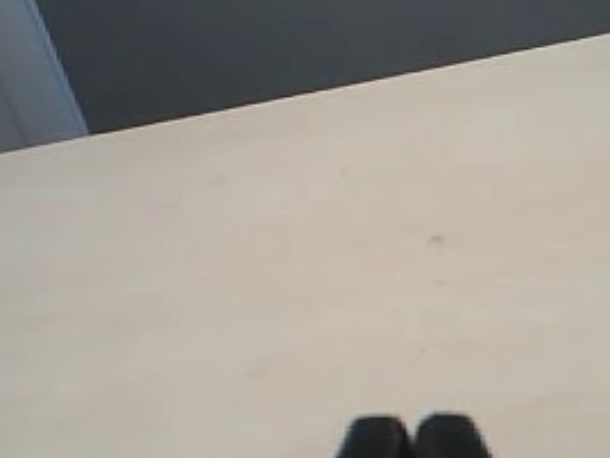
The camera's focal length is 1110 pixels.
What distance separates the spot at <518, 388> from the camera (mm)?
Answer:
Approx. 431mm
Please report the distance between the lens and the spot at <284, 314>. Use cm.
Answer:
Approx. 52.2cm
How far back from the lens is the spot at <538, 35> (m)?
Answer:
Approx. 1.039m
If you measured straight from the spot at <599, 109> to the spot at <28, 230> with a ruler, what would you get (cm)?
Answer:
Approx. 33.4cm
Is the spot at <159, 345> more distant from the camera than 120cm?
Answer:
No
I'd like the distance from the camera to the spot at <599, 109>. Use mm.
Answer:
Approx. 615mm
